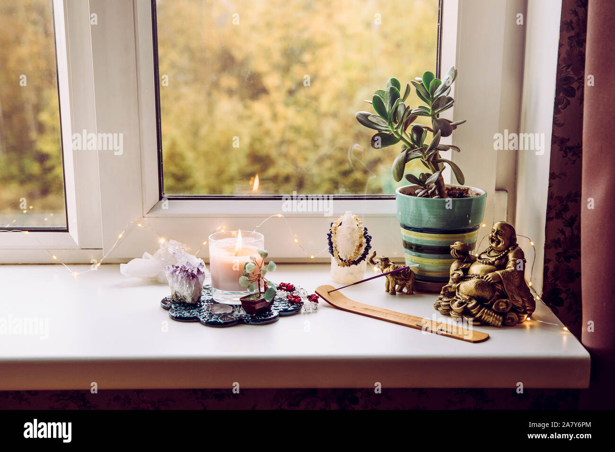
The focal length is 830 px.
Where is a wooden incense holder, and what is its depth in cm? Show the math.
Pixel: (399, 316)
Edges: (316, 292), (488, 338)
Span in the image = sqrt((488 - 316)**2 + (338 - 292)**2) = 178 px
True span ~ 21.8 cm
Depth = focal length * true span / span in the image = 830 * 21.8 / 178 = 101.7 cm
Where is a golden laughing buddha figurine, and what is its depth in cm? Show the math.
Pixel: (489, 282)
Edges: (470, 317), (513, 227)
Span in the image = sqrt((513 - 470)**2 + (317 - 227)**2) = 100 px
True span ~ 12.0 cm
Depth = focal length * true span / span in the image = 830 * 12.0 / 100 = 99.6 cm
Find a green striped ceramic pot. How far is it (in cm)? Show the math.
Pixel: (437, 229)
Edges: (412, 269), (467, 186)
Span in the image = sqrt((467 - 412)**2 + (269 - 186)**2) = 100 px
True span ~ 12.8 cm
Depth = focal length * true span / span in the image = 830 * 12.8 / 100 = 106.2 cm
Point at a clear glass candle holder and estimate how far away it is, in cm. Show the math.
Pixel: (231, 263)
Edges: (221, 302), (240, 230)
Span in the image = sqrt((240 - 221)**2 + (302 - 230)**2) = 74 px
True span ~ 9.4 cm
Depth = focal length * true span / span in the image = 830 * 9.4 / 74 = 105.4 cm
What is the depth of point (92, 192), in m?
1.21
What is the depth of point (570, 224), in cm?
105.3
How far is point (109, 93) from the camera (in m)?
1.16
